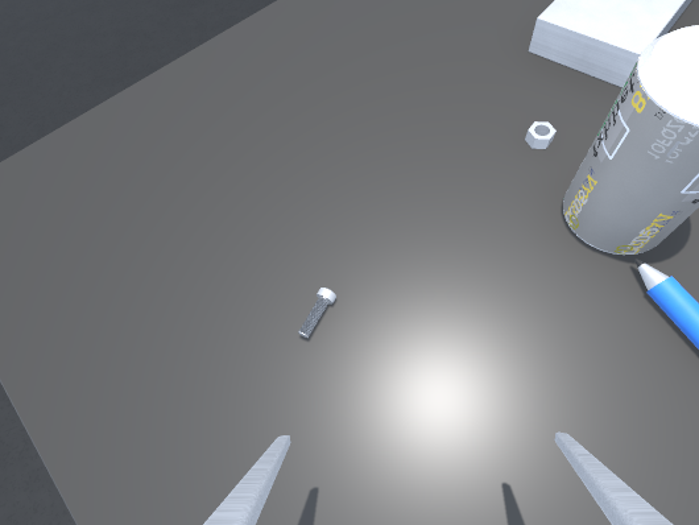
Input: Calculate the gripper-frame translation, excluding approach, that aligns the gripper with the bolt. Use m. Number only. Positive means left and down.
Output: [0.061, -0.013]
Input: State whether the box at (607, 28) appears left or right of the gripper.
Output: right
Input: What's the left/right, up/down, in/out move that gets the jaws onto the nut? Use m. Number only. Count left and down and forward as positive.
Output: [-0.112, -0.142, 0.216]
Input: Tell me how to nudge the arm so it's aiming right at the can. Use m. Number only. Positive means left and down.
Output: [-0.124, -0.112]
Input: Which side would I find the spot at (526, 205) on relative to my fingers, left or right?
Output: right
